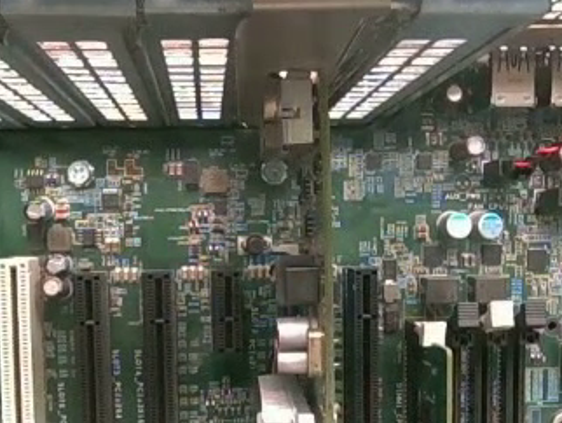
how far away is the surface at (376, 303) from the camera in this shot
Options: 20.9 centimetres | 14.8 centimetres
20.9 centimetres

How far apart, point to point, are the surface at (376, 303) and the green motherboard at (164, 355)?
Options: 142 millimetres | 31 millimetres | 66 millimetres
66 millimetres

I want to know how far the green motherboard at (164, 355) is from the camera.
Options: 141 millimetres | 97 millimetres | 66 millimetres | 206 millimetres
206 millimetres

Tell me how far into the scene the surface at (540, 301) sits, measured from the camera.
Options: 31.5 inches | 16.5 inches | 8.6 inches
8.6 inches

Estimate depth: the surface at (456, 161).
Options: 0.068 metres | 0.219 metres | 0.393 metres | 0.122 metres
0.219 metres

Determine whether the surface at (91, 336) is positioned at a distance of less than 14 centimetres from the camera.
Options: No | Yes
No

